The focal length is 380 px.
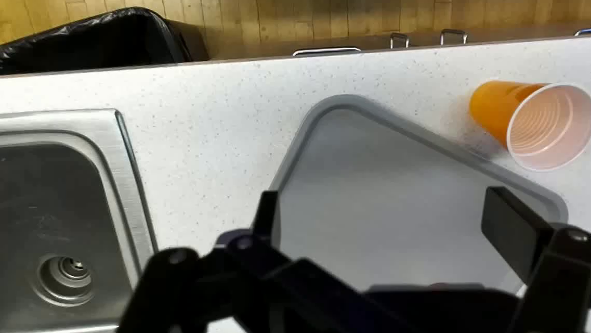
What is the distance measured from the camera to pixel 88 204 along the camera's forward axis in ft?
1.854

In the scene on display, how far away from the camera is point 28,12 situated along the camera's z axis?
3.998 feet

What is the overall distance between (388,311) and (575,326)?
36 millimetres

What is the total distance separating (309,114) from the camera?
46.7cm

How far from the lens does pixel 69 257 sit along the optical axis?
66.7cm

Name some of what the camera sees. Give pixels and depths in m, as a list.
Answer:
- steel sink (125, 186): 0.490 m

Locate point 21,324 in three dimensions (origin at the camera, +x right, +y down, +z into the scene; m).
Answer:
(-0.479, 0.277, 0.688)

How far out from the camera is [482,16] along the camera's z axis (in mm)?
1225

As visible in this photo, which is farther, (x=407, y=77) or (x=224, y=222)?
(x=224, y=222)

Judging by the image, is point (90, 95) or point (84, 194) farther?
point (84, 194)

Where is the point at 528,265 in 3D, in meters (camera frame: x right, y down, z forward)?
(0.080, 0.034, 0.127)

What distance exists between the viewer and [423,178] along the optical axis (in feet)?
1.668

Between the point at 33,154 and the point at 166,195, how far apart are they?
0.585 ft

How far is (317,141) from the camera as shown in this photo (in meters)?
0.483

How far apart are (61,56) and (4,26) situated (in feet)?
2.193

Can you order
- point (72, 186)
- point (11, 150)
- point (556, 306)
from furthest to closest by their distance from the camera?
point (72, 186) → point (11, 150) → point (556, 306)

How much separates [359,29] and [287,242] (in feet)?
3.014

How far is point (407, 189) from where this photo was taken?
513mm
